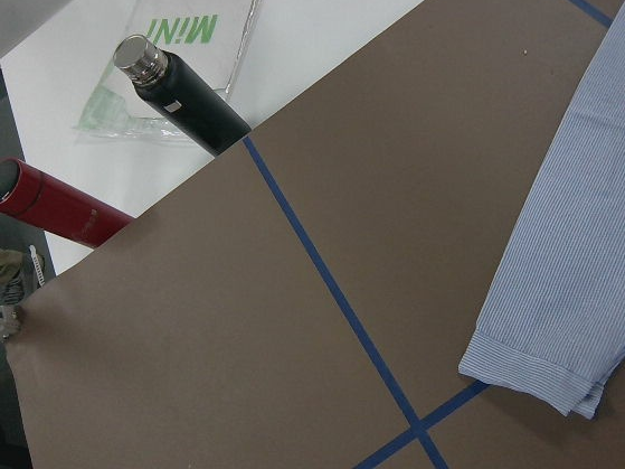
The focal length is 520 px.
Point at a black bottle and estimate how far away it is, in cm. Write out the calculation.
Position in the image: (164, 82)
Edge pixels: (161, 113), (197, 74)
Size in pixels = √((197 - 161)² + (113 - 74)²) = 53 px
True size ≈ 6.8 cm
Depth = focal length × true size / size in pixels = 520 × 6.8 / 53 = 66.7 cm
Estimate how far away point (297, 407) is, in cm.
51.0
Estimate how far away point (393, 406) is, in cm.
48.1
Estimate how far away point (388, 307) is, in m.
0.518
